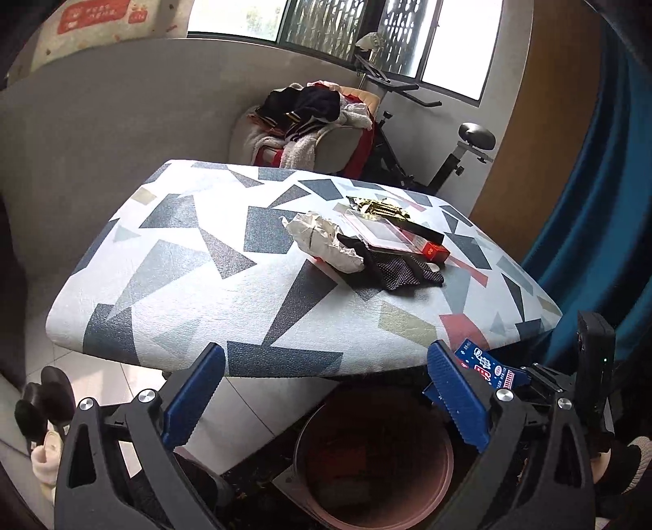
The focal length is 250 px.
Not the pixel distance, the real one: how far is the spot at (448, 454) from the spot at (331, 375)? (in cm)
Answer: roughly 28.4 cm
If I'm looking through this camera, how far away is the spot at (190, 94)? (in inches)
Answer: roughly 33.3 in
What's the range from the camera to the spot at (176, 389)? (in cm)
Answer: roughly 7.3 cm
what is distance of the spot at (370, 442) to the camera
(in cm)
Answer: roughly 42.7 cm
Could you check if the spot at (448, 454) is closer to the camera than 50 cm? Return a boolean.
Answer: true
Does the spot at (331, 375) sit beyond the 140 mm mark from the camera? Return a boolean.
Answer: true
